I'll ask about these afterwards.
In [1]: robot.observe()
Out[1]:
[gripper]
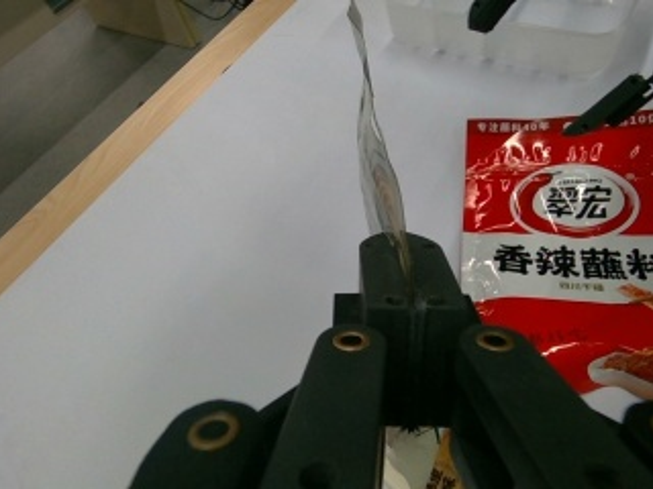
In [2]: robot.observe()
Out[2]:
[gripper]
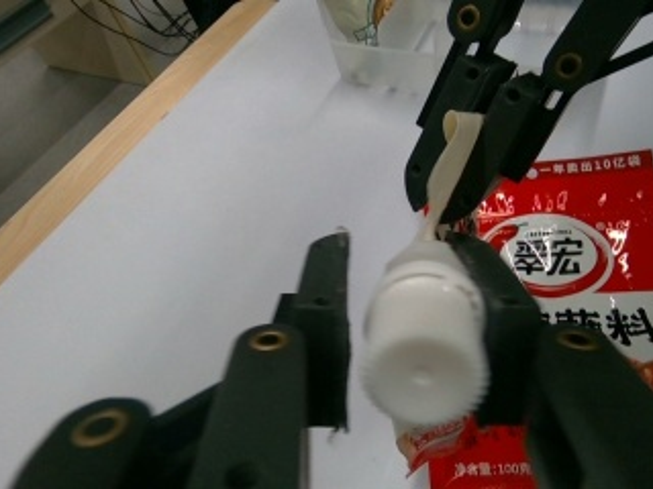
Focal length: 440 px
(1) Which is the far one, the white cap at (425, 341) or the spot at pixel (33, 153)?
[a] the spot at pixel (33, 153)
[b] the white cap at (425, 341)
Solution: a
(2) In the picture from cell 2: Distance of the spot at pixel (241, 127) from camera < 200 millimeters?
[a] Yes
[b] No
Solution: b
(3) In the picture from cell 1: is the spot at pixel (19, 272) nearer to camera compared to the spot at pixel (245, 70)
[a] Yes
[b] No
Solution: a
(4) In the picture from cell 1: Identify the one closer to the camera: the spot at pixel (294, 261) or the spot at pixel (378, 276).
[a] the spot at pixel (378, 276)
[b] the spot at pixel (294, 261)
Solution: a
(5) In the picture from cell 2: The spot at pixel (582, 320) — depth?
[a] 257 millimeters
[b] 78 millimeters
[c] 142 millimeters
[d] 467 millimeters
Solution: a
